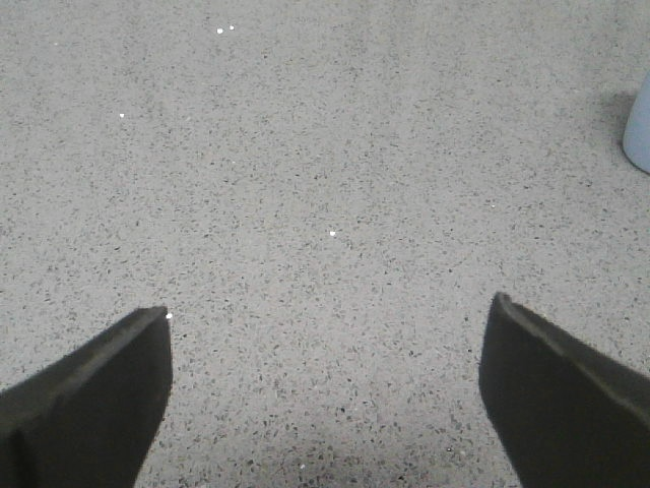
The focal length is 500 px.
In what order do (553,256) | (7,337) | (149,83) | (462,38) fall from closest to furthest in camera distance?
1. (7,337)
2. (553,256)
3. (149,83)
4. (462,38)

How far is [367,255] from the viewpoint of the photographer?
32.4cm

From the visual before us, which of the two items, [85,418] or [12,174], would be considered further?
[12,174]

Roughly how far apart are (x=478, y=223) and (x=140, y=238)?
0.227 metres

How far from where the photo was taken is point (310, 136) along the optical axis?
0.388 meters

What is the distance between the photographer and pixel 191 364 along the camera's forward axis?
28.1cm

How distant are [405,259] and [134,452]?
9.75 inches

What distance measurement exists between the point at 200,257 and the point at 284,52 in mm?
223

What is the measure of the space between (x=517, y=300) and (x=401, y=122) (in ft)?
0.547

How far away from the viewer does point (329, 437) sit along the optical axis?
0.849 feet

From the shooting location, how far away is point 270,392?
27.2 centimetres

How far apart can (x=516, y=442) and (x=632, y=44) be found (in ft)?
1.582

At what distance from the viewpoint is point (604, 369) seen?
0.077 m

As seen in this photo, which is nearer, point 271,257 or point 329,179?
point 271,257

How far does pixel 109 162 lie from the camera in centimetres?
37.2

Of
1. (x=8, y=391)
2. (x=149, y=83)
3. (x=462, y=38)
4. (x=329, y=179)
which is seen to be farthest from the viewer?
(x=462, y=38)

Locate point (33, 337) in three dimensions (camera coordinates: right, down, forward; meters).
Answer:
(-0.170, 0.067, 0.291)

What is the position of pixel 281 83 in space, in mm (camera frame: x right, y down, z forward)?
(-38, -117, 426)

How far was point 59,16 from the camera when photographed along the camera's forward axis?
48.3cm

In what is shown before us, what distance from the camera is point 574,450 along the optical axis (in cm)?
7.8

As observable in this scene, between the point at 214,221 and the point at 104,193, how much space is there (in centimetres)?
8.4

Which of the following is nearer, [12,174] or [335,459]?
[335,459]

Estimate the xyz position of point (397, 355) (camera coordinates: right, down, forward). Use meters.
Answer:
(0.041, 0.076, 0.285)
